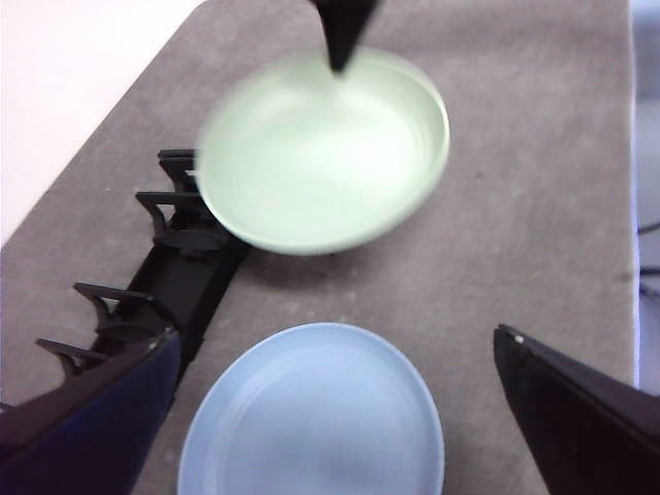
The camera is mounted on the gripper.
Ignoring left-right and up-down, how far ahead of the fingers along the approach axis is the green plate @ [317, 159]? Roughly 11.1 inches.
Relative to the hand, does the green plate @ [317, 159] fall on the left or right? Left, I think.
